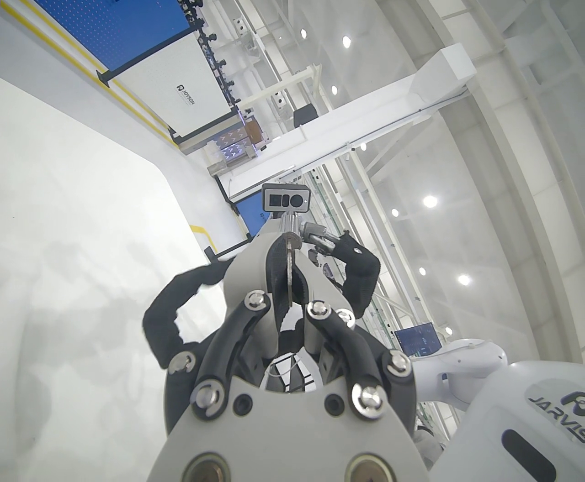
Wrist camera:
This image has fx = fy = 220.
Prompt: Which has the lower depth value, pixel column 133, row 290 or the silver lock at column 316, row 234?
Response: The silver lock at column 316, row 234 is closest.

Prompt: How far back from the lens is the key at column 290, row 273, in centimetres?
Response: About 12.0 centimetres.

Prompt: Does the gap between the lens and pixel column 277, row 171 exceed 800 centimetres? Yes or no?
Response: no

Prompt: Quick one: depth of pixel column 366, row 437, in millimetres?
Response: It's roughly 51 millimetres from the lens.

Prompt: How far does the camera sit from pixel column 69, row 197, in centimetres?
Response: It's 30.3 centimetres away.

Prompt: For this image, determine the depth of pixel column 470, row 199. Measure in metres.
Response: 3.555 metres, roughly.

